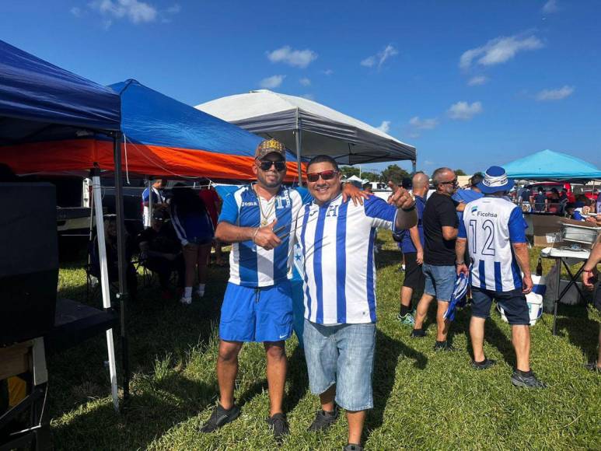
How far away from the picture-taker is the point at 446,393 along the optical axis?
118 inches

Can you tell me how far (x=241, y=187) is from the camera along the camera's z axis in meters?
2.40

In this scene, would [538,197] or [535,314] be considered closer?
[535,314]

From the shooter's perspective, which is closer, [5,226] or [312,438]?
[5,226]

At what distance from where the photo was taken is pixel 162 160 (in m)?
3.94

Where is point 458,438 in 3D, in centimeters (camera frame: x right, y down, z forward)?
(107, 144, 247)

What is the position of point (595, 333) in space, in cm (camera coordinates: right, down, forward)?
(352, 128, 434)

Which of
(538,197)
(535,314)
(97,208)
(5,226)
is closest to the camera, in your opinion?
(5,226)

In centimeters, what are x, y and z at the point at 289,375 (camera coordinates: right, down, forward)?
(-10, 133, 324)

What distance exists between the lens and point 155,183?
10102 mm

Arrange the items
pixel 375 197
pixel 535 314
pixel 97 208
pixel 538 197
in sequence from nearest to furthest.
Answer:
pixel 375 197 < pixel 97 208 < pixel 535 314 < pixel 538 197

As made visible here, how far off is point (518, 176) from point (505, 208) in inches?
406

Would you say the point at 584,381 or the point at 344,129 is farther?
the point at 344,129

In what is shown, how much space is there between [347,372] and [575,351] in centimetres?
315

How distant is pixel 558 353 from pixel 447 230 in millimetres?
1710

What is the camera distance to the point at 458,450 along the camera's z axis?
236cm

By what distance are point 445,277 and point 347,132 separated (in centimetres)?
337

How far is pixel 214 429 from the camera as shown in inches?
98.3

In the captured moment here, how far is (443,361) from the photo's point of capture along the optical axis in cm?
355

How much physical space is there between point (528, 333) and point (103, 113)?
3759 mm

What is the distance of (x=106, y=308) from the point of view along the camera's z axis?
2.64m

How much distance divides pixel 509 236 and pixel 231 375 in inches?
100

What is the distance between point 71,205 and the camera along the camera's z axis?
30.5 feet
